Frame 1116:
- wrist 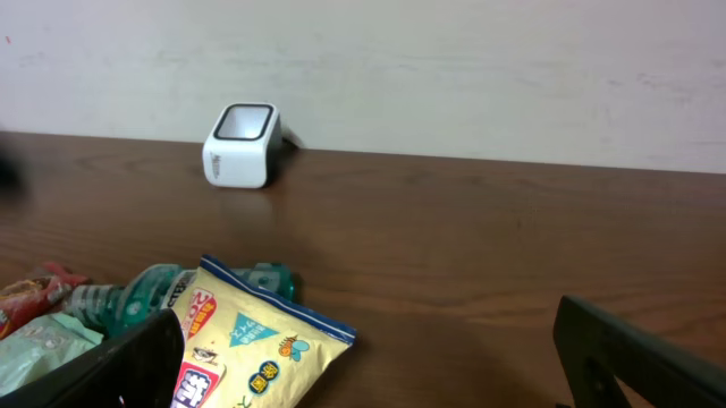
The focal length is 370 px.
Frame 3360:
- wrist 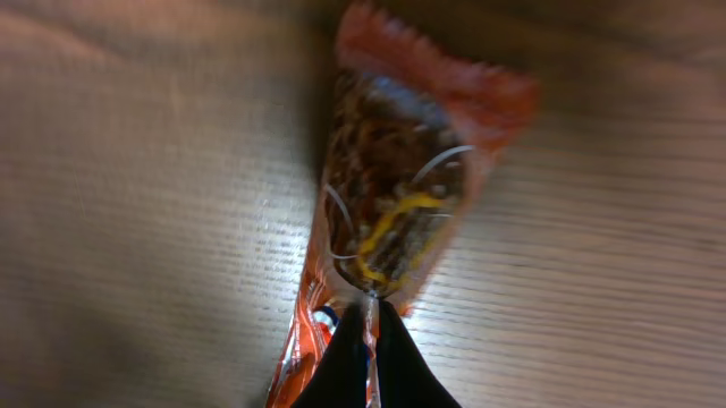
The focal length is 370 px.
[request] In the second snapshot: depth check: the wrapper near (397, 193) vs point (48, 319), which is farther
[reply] point (48, 319)
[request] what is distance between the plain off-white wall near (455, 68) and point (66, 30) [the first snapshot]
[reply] 619 mm
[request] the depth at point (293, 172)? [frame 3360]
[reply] 113 mm
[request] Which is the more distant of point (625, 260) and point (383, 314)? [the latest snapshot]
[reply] point (625, 260)
